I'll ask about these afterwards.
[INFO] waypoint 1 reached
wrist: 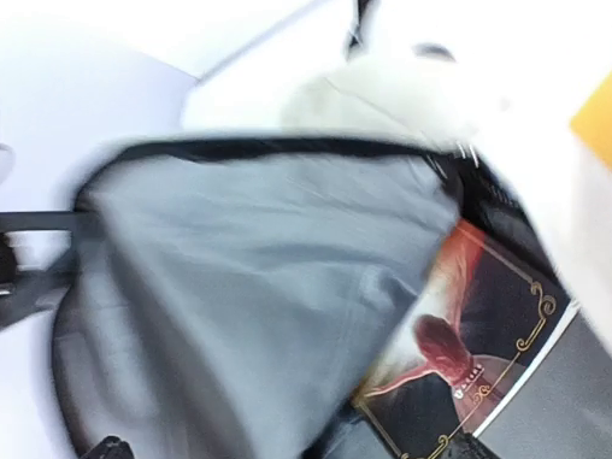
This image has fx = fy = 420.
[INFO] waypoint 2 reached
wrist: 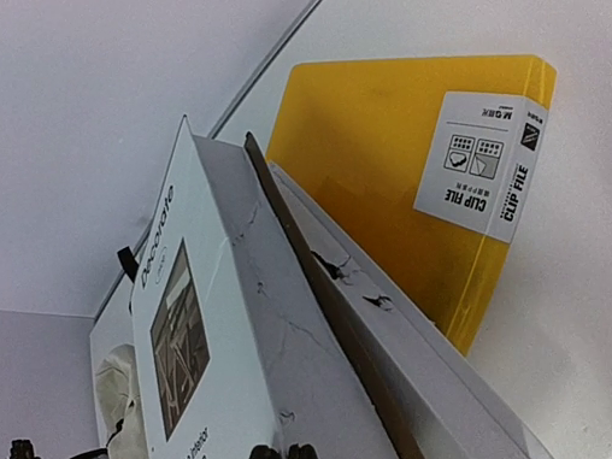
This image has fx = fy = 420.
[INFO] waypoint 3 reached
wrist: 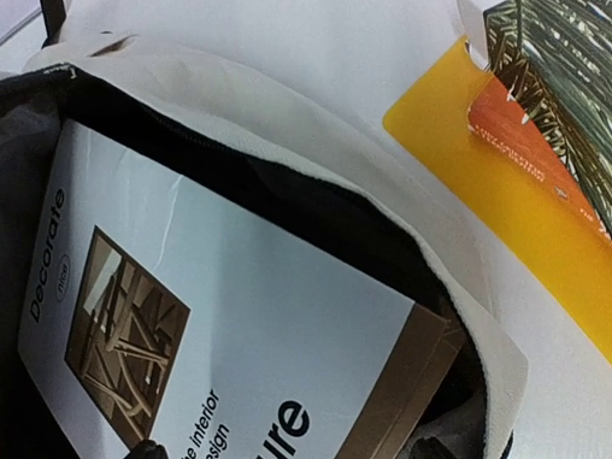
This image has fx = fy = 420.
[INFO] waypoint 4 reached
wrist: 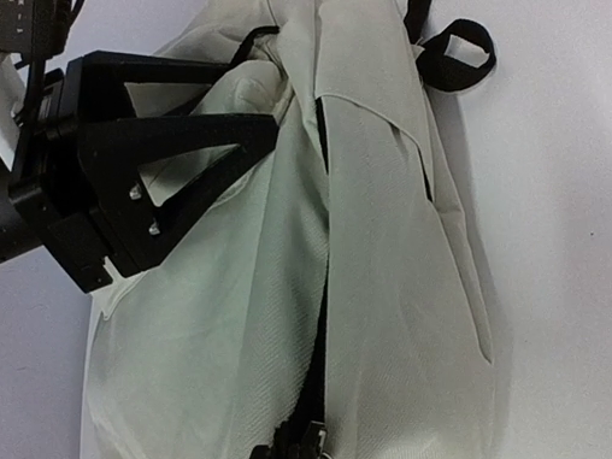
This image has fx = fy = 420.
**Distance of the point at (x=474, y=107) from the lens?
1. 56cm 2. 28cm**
2. 28cm

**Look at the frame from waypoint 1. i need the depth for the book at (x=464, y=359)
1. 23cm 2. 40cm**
1. 23cm

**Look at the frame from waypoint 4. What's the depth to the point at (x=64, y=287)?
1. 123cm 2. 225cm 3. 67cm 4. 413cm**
3. 67cm

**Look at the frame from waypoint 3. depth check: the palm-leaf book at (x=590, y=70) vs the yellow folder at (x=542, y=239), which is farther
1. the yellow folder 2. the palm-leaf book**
1. the yellow folder

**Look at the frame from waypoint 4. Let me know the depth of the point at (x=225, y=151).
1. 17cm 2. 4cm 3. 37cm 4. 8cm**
1. 17cm

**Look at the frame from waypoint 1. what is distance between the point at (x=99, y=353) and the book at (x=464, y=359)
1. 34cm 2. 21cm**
2. 21cm

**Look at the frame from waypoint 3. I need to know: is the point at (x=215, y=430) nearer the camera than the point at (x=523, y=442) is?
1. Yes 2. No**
1. Yes

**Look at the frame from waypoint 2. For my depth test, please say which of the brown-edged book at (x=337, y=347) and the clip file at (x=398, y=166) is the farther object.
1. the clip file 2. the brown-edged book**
1. the clip file

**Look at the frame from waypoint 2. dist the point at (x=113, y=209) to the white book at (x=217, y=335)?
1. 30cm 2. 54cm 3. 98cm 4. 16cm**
2. 54cm

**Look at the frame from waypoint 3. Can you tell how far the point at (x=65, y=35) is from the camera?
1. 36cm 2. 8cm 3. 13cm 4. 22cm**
1. 36cm

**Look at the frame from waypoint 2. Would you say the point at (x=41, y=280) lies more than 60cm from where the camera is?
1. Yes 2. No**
1. Yes

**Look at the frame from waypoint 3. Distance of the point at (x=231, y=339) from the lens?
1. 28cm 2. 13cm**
2. 13cm

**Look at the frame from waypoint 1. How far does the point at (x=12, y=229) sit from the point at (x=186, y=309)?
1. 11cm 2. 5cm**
1. 11cm

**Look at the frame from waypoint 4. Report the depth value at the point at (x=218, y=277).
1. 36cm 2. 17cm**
2. 17cm

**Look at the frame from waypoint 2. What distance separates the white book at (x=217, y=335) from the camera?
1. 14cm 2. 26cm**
1. 14cm

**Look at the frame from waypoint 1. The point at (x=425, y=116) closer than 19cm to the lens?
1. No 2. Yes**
1. No

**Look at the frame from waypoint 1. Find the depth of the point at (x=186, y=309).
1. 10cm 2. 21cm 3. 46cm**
2. 21cm

